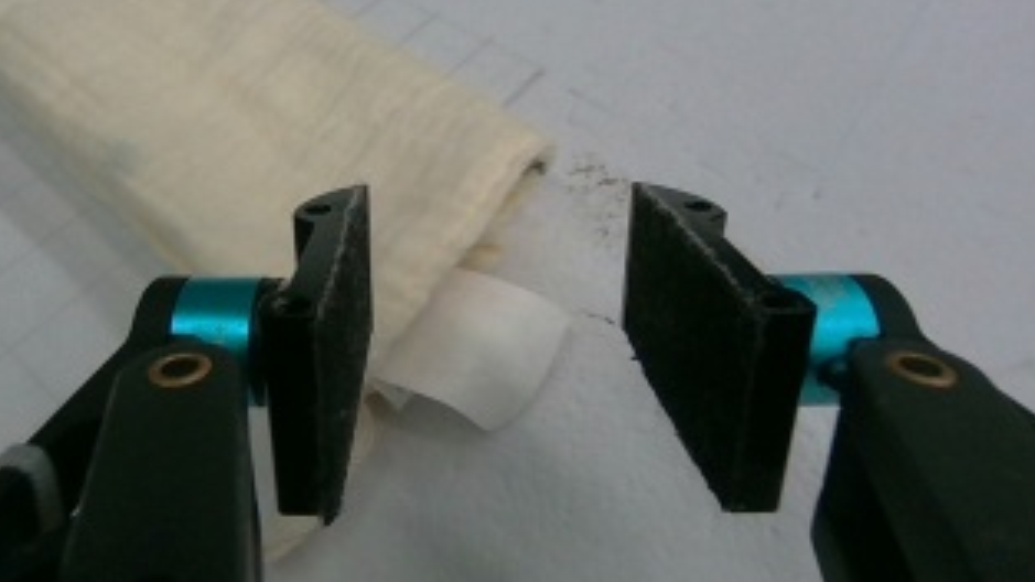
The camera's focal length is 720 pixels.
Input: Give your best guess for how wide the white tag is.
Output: 2.8 cm
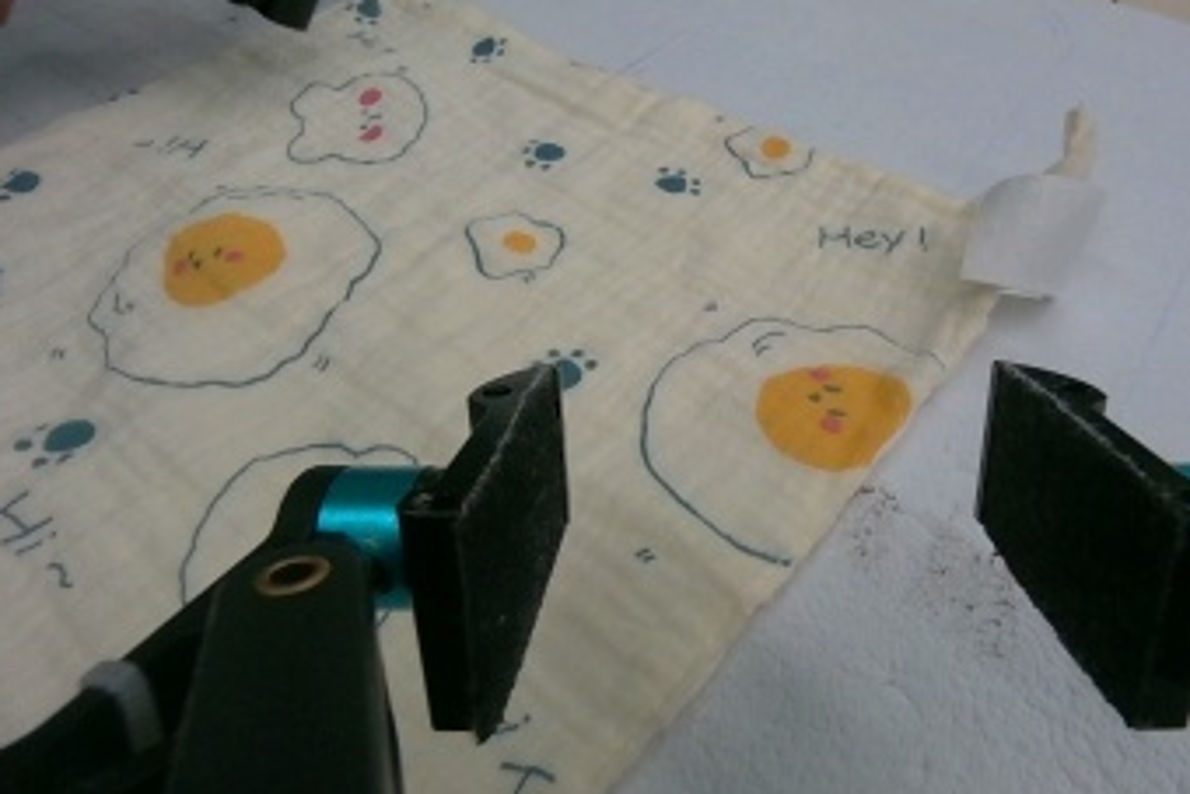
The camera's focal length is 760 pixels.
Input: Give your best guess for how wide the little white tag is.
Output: 3.2 cm
